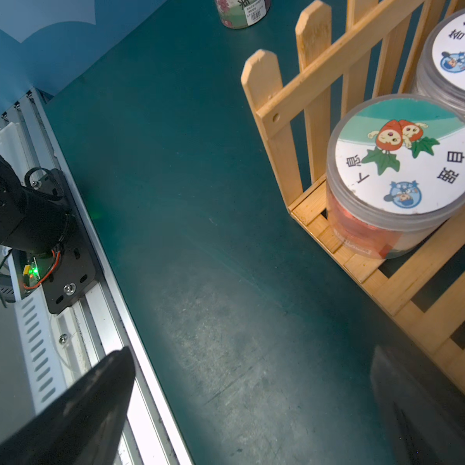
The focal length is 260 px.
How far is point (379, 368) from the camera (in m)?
0.090
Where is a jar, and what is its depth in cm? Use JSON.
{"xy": [405, 155], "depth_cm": 15.7}
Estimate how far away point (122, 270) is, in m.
0.306
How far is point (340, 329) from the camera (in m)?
0.227
